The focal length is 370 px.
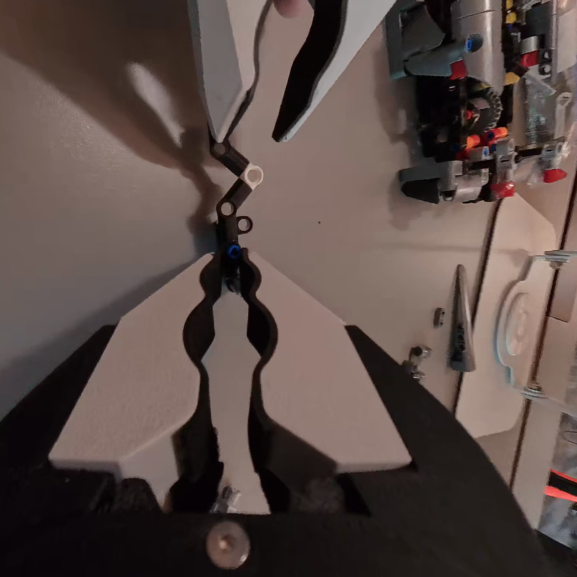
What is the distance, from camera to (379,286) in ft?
0.815

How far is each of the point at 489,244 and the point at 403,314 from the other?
13.7 centimetres

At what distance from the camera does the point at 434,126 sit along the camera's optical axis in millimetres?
241

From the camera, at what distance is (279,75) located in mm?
171

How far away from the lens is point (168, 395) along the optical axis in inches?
2.83

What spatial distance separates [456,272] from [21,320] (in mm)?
304

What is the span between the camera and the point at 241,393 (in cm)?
17.8

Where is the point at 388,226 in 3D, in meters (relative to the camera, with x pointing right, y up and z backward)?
(0.059, 0.038, -0.246)

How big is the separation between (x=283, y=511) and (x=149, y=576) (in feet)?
0.590

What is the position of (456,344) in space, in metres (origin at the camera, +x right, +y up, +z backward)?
(0.132, -0.047, -0.328)

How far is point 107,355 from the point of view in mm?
79

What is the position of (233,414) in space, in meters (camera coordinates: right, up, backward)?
(-0.028, -0.062, -0.176)

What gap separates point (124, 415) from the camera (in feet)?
0.218

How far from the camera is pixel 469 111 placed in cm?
24.3

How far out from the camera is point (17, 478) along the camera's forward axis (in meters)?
0.054
